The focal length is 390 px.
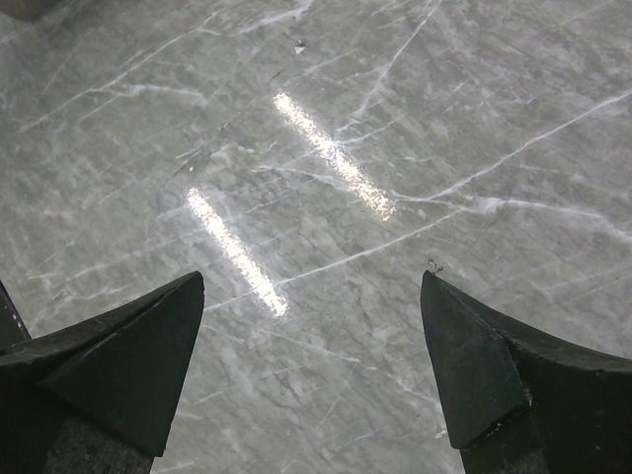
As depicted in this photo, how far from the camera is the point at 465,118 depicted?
33.0cm

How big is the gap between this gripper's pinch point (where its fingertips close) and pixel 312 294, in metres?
0.196

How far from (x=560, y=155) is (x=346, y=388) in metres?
0.257

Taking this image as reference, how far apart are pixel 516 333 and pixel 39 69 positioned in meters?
0.587

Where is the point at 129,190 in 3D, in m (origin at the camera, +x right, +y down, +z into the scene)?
(-0.205, -0.048, 0.408)

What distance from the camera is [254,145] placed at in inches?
14.85

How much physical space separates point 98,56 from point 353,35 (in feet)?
0.985

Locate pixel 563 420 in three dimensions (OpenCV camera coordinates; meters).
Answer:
(0.038, 0.029, 0.060)

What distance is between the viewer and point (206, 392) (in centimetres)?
35.5

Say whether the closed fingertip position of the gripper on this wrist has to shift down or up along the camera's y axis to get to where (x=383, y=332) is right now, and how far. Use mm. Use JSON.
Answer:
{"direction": "down", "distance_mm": 62}

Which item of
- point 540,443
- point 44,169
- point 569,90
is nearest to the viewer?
point 540,443

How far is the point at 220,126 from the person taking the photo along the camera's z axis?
390 millimetres

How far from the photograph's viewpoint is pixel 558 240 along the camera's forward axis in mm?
299

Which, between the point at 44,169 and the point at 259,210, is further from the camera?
the point at 44,169

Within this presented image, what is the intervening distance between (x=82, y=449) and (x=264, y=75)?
368 mm

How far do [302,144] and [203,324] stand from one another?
0.633 ft

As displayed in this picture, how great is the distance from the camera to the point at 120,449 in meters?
0.091

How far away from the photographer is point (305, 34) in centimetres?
38.0

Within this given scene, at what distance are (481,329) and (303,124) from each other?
1.011ft

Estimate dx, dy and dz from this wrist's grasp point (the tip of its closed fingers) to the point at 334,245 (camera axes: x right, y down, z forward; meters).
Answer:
(0.015, -0.009, 0.195)

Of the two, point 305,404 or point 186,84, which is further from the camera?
point 186,84

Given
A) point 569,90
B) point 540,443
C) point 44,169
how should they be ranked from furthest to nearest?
point 44,169 → point 569,90 → point 540,443

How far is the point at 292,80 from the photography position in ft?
1.235

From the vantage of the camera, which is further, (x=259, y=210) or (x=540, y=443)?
(x=259, y=210)

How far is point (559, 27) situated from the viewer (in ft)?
1.053

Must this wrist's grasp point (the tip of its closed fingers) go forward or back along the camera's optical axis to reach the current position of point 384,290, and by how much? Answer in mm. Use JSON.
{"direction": "forward", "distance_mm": 178}

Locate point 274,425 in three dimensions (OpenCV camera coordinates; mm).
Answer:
(-43, 165, 335)
